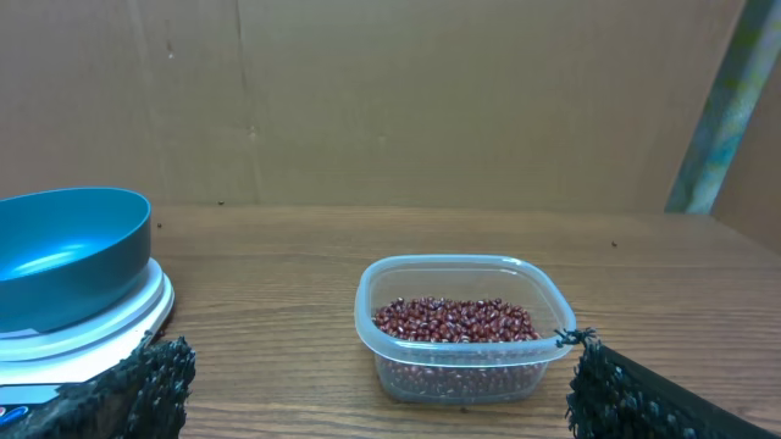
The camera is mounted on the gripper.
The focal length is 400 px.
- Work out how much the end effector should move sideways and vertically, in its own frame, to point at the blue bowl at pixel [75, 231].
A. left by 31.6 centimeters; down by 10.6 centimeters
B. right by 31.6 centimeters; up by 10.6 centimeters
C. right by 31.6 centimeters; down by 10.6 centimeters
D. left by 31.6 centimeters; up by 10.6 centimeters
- A.
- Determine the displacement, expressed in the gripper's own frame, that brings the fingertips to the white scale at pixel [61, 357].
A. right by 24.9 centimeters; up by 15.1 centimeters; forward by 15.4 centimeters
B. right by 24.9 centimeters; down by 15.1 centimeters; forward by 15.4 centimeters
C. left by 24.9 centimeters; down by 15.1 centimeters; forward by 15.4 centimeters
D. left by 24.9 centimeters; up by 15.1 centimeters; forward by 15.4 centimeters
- C.
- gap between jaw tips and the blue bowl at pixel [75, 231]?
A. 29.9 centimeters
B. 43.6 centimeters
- B.
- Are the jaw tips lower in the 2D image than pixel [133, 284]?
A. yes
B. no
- A.
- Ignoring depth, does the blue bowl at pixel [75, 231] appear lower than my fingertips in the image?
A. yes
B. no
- B.
